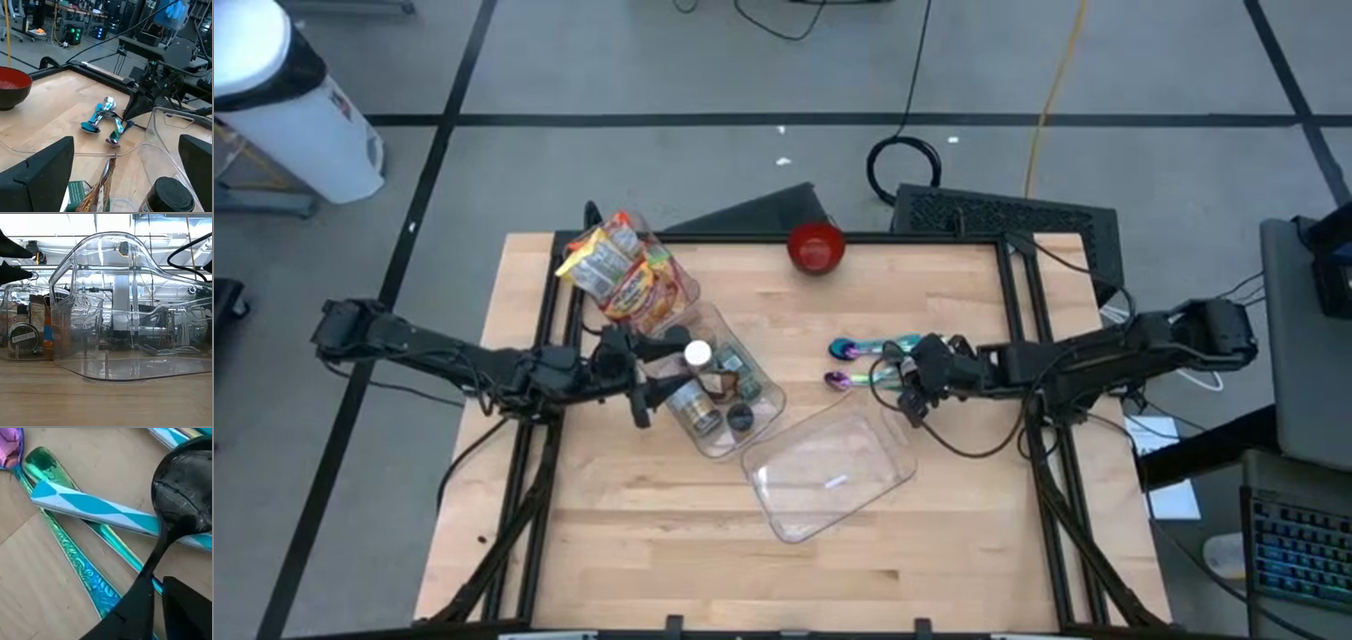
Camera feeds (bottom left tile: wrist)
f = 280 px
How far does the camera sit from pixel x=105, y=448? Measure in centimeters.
12.7
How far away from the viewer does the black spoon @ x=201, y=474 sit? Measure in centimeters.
9.8
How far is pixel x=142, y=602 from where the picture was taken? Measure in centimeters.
7.9
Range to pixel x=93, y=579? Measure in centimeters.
10.7
